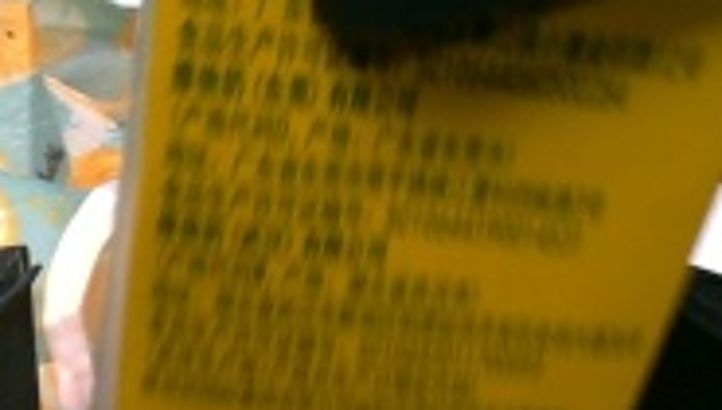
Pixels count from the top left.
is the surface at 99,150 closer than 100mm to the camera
Nope.
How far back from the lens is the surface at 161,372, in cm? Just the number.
5.2
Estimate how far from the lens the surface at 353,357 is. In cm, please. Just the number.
5.3
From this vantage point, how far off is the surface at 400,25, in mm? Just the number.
45
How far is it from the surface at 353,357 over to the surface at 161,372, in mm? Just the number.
12
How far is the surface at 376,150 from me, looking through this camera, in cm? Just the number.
5.0
